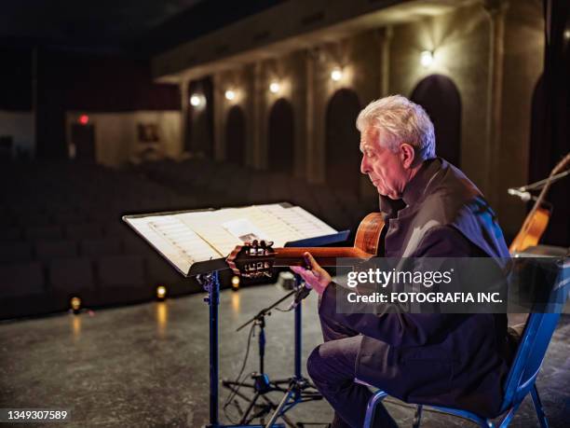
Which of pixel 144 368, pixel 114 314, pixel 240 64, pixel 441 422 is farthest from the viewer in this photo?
pixel 240 64

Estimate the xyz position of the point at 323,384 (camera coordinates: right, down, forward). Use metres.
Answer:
(0.13, 0.56, 1.87)

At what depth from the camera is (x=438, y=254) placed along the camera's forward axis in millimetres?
1442

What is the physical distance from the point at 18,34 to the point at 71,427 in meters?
17.0

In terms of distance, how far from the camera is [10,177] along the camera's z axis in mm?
9805

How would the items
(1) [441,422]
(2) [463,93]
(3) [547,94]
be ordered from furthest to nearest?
(2) [463,93] > (3) [547,94] > (1) [441,422]

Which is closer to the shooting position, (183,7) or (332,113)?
(332,113)

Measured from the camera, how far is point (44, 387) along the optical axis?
9.66ft

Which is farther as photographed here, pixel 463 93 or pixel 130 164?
pixel 130 164

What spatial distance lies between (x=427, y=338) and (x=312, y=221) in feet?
3.50

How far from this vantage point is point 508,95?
7512mm

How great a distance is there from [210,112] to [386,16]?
8409 mm

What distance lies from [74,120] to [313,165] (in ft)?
31.9

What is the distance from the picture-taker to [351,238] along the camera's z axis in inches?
284

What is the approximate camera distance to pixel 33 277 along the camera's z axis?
4.48 metres

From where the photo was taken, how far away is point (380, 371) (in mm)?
1604

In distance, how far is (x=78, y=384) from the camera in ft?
9.77

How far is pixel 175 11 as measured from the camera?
1578 cm

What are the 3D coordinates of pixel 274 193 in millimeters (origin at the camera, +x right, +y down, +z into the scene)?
(-168, -321, 8969)

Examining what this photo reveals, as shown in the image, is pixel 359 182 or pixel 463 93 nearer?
pixel 463 93

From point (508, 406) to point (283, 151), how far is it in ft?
37.5

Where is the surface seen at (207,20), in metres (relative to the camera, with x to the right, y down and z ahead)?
(-2.00, -4.97, 14.70)

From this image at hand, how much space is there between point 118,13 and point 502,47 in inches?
436
